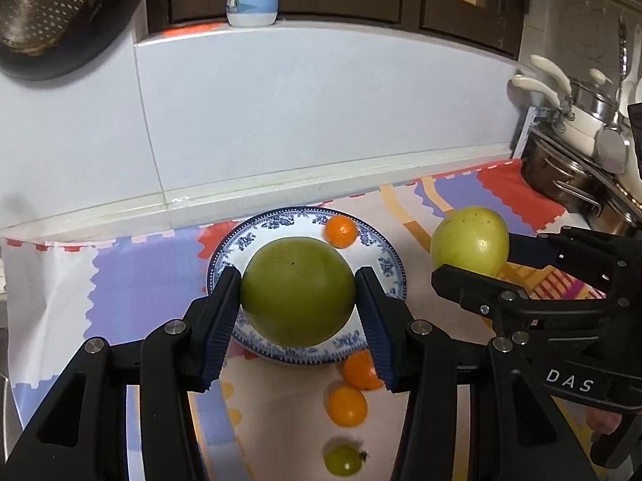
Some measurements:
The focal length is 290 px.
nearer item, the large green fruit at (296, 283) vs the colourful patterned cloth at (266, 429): The large green fruit.
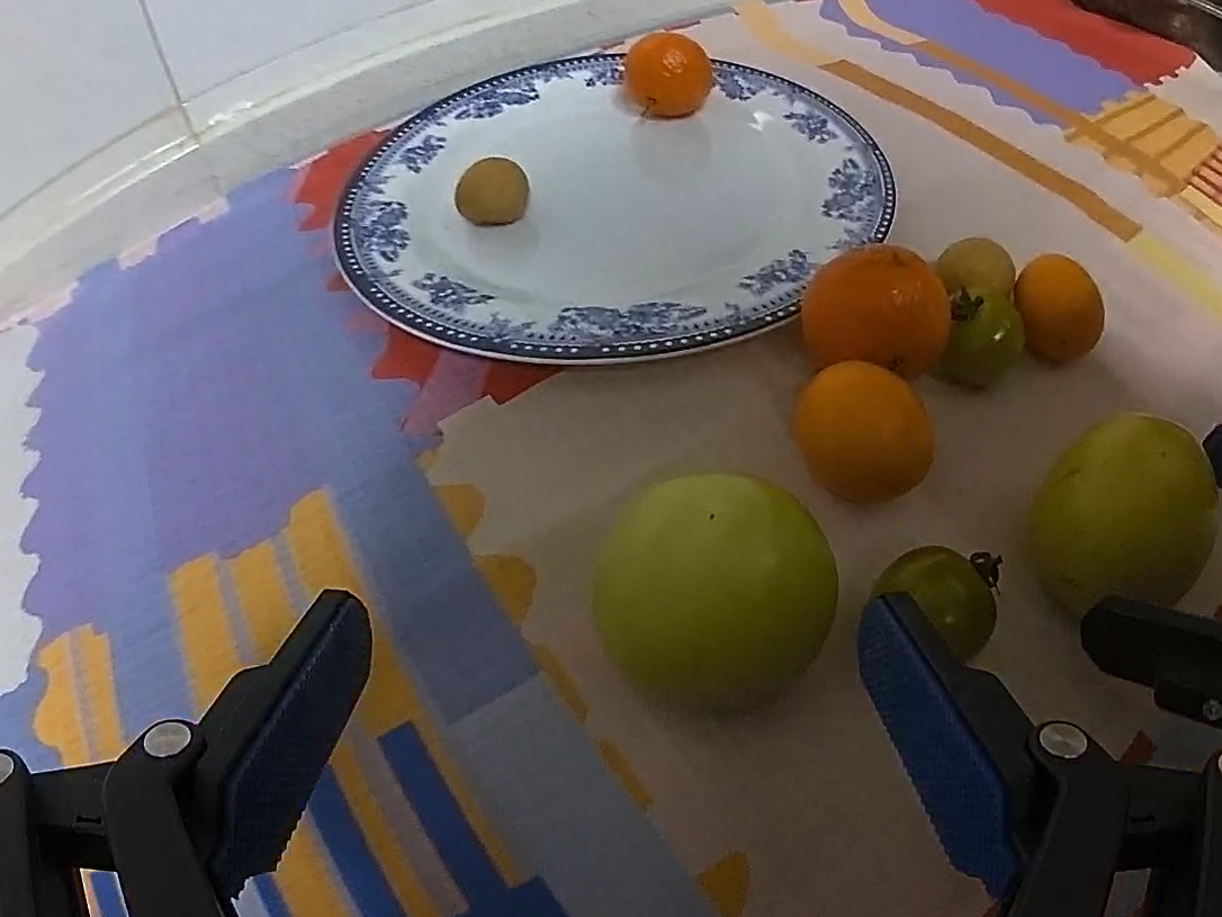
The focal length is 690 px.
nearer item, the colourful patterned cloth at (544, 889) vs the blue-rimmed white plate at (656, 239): The colourful patterned cloth.
